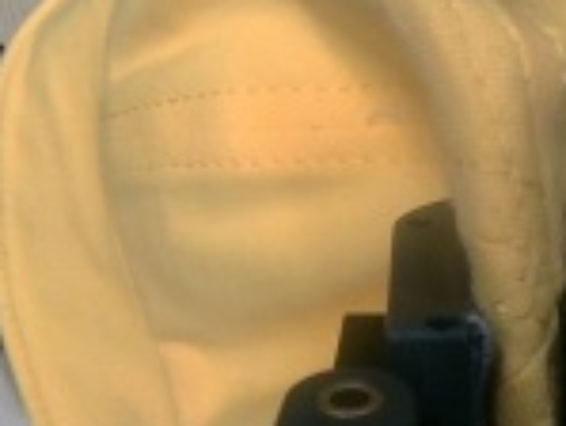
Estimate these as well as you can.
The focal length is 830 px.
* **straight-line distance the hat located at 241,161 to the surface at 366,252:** 2.7 centimeters
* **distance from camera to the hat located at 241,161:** 14.7 centimeters
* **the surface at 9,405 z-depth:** 39.9 centimeters
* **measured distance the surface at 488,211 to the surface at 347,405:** 2.6 centimeters
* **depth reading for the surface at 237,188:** 14.8 centimeters
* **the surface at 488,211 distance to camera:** 8.4 centimeters
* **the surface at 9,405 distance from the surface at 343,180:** 30.7 centimeters
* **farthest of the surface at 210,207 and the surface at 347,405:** the surface at 210,207
